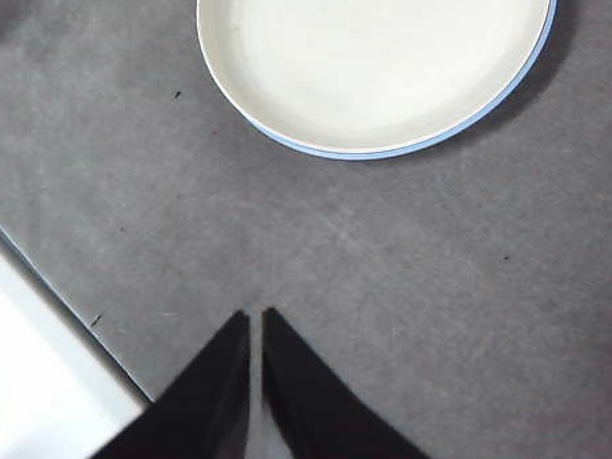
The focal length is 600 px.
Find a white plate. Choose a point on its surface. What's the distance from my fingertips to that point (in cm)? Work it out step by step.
Where the fingertips would meet: pixel (257, 329), depth ≈ 12.3 cm
White plate: pixel (375, 0), depth ≈ 37.6 cm
Ahead = object depth - fingertip depth = 37.6 - 12.3 = 25.3 cm
Right of the fingertips ≈ 7.6 cm
Down from the fingertips ≈ -14.5 cm
Straight-line distance = √(ahead² + right² + down²) = √(25.3² + 7.6² + (-14.5)²) = 30.1 cm
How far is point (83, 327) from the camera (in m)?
0.38
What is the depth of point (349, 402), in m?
0.09
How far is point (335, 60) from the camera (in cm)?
37.2
